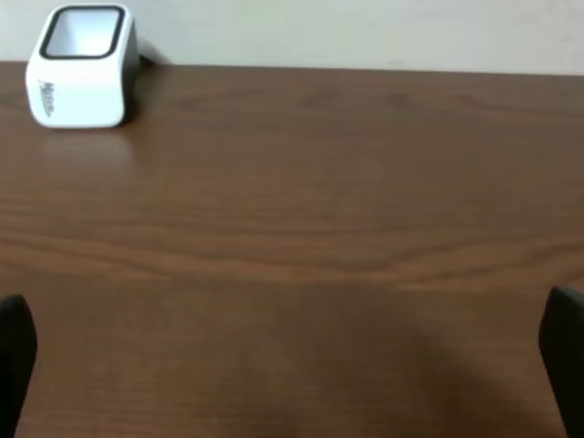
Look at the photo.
What's the sideways correction so the jaws line up with the white box-shaped barcode scanner at x=83, y=67? Use cm.
From here, 17.8 cm left.
Along the approach vector, what's the offset from the TCP to the white box-shaped barcode scanner at x=83, y=67? Use cm.
36.8 cm along the approach axis.
